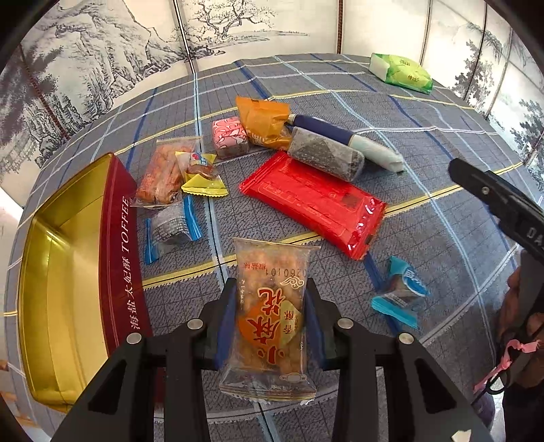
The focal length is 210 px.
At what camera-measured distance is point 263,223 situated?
164 millimetres

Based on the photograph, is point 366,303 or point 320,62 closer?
point 366,303

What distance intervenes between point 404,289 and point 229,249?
124 mm

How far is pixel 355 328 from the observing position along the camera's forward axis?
0.241 feet

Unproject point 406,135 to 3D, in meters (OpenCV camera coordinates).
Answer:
(0.183, -0.129, 0.217)

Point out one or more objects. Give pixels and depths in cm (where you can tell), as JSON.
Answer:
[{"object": "cloth", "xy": [425, 112], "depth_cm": 25.2}, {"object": "clear snack packet", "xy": [270, 320]}]

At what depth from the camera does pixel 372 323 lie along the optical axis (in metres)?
0.12

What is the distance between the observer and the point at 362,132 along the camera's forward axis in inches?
8.52

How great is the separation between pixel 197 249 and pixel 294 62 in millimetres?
480

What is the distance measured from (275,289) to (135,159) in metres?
0.25

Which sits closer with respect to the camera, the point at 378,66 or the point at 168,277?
the point at 168,277

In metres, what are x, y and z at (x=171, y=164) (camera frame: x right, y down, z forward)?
(-0.095, -0.064, 0.177)

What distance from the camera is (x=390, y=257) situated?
0.14m

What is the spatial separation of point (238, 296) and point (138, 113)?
0.42m

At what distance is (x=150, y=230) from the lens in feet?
0.50

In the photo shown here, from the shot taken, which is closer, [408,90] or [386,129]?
[386,129]

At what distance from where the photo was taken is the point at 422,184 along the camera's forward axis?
174mm

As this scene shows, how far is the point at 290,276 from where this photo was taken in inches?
4.35
